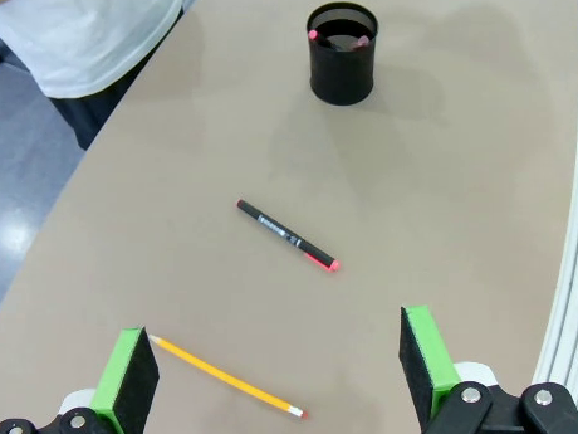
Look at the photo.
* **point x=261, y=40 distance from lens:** 61.5cm
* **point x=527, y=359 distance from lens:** 42.0cm
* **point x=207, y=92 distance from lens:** 58.9cm
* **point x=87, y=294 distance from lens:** 49.2cm
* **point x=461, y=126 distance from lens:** 53.4cm
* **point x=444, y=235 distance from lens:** 48.3cm
